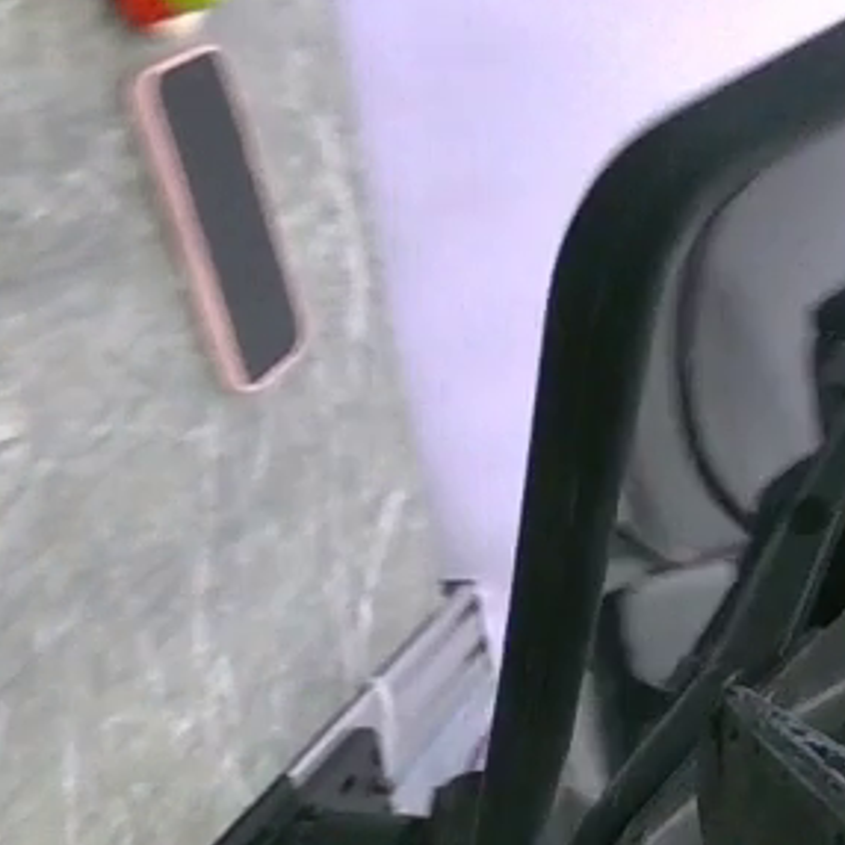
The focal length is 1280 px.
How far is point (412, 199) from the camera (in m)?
0.782
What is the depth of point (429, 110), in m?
0.759
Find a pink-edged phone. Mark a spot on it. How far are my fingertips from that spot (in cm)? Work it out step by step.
Where the fingertips would meet: pixel (337, 704), depth ≈ 14.9 cm
Pink-edged phone: pixel (187, 110), depth ≈ 56.6 cm
Ahead = object depth − fingertip depth = 56.6 − 14.9 = 41.7 cm
Right of the fingertips ≈ -8.4 cm
Down from the fingertips ≈ -21.5 cm
Distance = √(ahead² + right² + down²) = √(41.7² + (-8.4)² + (-21.5)²) = 47.7 cm
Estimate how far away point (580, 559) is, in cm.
14.8
